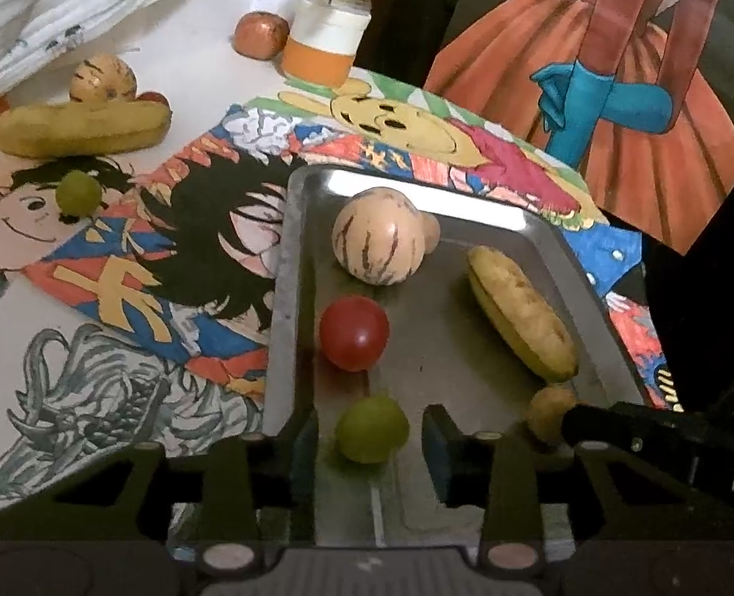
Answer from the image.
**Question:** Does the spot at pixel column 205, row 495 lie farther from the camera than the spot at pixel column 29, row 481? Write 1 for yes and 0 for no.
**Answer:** 0

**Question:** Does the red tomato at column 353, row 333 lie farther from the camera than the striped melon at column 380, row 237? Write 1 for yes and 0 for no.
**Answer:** 0

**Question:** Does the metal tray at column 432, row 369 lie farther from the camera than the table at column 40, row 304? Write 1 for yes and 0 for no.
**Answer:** 1

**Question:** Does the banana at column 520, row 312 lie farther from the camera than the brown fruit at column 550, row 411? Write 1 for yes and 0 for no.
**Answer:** 1

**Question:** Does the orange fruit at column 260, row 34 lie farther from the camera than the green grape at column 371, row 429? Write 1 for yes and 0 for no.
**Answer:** 1

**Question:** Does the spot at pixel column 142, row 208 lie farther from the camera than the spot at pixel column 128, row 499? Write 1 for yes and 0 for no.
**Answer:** 1

